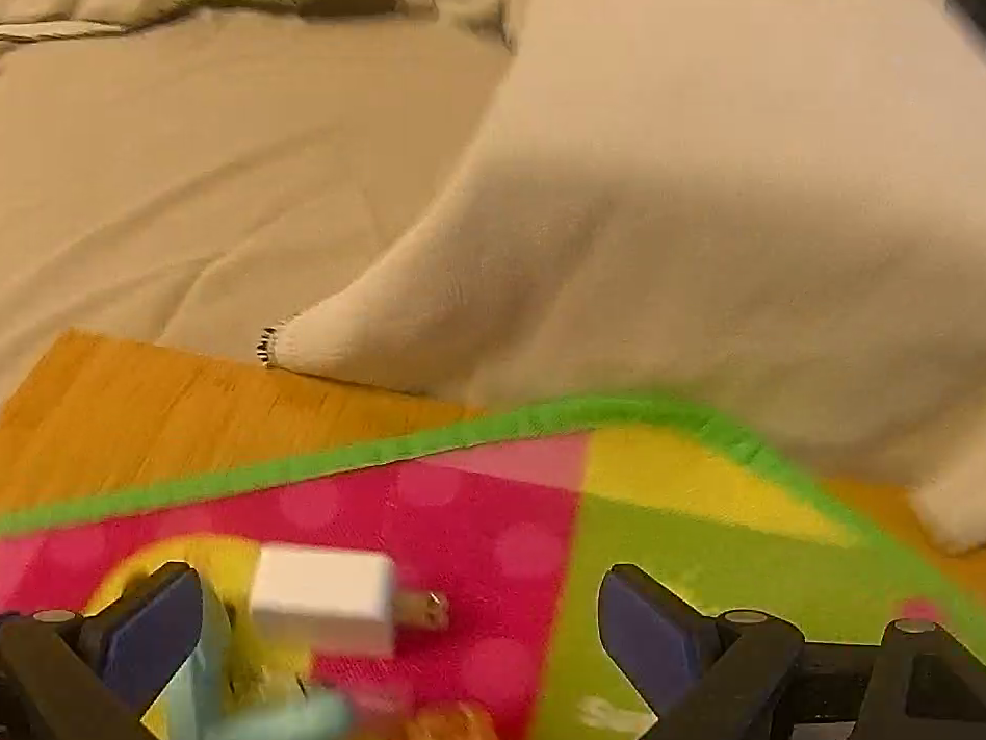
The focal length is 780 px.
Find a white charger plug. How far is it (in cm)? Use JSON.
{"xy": [325, 602], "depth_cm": 21.3}
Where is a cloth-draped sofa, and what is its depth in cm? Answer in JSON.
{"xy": [75, 159], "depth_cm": 59.6}
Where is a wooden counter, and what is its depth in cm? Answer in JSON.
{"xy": [137, 409], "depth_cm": 32.0}
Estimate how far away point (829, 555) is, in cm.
24.0
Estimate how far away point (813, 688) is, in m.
0.077
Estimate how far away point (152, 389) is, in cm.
32.7
